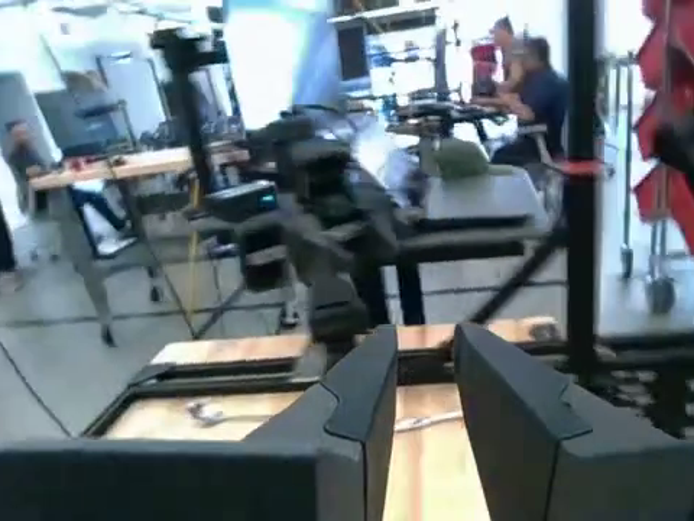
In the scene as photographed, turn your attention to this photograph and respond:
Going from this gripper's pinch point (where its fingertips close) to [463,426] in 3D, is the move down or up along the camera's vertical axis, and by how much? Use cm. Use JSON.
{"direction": "down", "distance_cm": 21.0}

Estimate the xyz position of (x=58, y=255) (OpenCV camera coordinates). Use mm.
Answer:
(-2785, -48, 4777)

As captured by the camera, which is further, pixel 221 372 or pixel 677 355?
pixel 221 372

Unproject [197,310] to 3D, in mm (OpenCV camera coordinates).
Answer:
(-991, 334, 3224)

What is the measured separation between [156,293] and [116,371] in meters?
1.04

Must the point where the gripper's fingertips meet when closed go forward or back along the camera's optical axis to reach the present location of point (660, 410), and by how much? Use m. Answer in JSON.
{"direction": "forward", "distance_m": 0.470}

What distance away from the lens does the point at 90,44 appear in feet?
9.80

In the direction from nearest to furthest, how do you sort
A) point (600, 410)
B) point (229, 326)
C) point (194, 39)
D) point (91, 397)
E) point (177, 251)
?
1. point (600, 410)
2. point (194, 39)
3. point (91, 397)
4. point (229, 326)
5. point (177, 251)

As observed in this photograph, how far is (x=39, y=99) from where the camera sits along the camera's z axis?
3046mm

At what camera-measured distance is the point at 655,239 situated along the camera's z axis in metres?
2.15

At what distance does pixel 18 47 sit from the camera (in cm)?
333.3

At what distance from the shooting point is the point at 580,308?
1.854 feet

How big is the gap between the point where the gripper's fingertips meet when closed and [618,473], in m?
0.06

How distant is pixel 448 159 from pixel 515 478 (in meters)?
1.26

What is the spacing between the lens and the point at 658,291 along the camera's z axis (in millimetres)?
1929

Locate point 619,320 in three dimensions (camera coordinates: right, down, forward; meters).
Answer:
(1.183, 0.260, 1.926)

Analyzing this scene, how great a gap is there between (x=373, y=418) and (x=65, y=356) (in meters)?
3.35

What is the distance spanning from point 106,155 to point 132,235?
2.512 ft

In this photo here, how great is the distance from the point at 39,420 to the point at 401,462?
92.20 inches

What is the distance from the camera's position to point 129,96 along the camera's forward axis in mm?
3145

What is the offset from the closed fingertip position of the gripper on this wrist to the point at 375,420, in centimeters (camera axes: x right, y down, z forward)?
(-1.6, 0.4, -3.9)

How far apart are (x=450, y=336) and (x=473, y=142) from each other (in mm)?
653

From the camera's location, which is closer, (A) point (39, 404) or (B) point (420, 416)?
(B) point (420, 416)

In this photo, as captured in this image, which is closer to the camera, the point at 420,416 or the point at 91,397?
the point at 420,416

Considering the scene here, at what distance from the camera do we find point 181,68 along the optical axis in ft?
3.10

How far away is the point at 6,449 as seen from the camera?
3.6cm

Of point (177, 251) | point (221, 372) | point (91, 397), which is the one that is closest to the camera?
point (221, 372)
